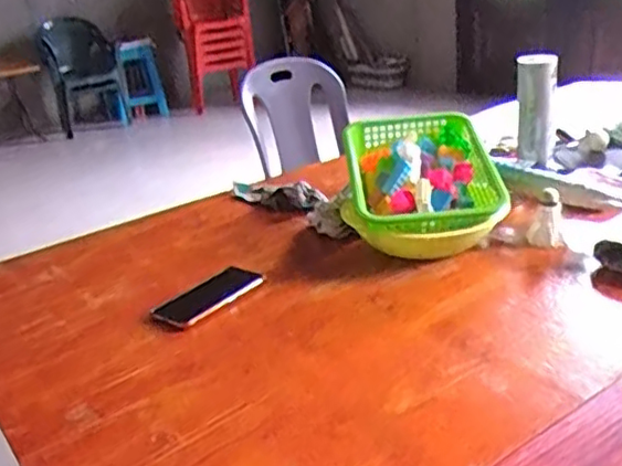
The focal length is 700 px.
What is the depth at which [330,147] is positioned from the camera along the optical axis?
244.0 centimetres

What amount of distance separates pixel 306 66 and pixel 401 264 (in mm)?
1285

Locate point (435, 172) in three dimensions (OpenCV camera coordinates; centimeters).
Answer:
(20.2, -9.8, 113.7)

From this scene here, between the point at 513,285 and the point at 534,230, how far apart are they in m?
0.14

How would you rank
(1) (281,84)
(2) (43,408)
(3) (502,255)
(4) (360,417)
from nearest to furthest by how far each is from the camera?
(4) (360,417) → (2) (43,408) → (3) (502,255) → (1) (281,84)

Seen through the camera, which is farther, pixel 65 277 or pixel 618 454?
pixel 65 277

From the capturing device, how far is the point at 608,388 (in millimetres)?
733

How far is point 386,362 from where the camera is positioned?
0.81 meters

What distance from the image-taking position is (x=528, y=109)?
128.4cm

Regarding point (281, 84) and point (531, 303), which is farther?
point (281, 84)

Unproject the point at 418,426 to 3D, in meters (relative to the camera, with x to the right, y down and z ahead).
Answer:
(0.108, 0.195, 0.703)

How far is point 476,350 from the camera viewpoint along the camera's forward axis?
2.677ft

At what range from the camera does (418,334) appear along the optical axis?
86.3 centimetres

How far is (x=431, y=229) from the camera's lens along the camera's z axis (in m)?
1.03

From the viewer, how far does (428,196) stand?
107.8 centimetres

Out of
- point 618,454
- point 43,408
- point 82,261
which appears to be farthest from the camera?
point 82,261

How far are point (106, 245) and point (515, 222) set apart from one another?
2.359ft

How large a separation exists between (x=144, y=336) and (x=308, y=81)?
150.5cm

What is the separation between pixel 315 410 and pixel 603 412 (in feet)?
0.94

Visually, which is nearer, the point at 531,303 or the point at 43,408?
the point at 43,408

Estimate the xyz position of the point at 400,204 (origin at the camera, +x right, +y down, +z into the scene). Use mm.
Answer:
(137, -43, 1075)

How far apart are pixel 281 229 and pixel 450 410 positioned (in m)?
0.60

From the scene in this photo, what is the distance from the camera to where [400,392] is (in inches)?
29.62
